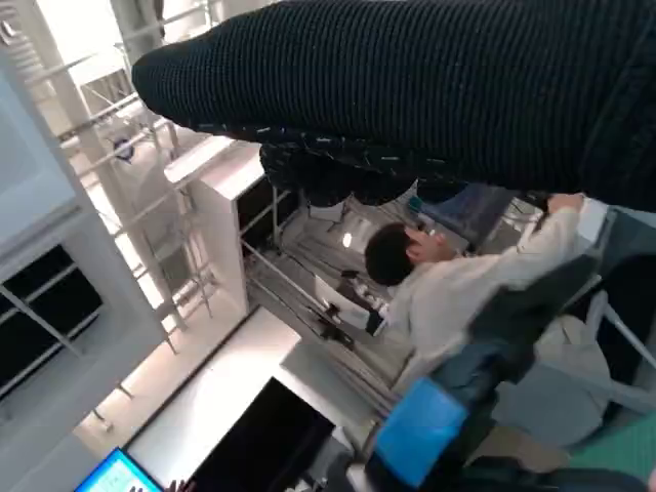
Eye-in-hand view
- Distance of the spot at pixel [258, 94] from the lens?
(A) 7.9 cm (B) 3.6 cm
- A
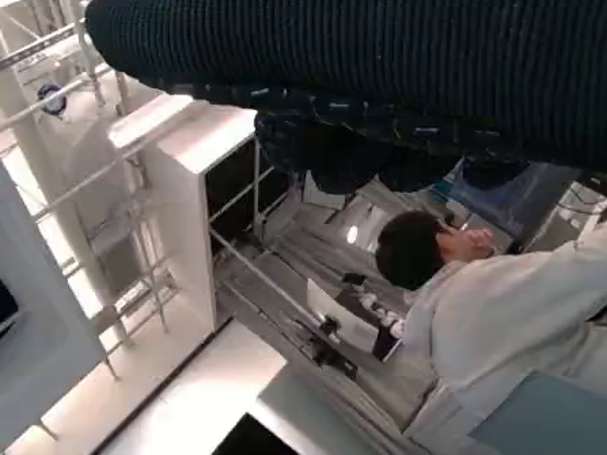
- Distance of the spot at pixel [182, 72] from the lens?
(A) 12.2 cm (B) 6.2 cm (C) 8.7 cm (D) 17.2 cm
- C
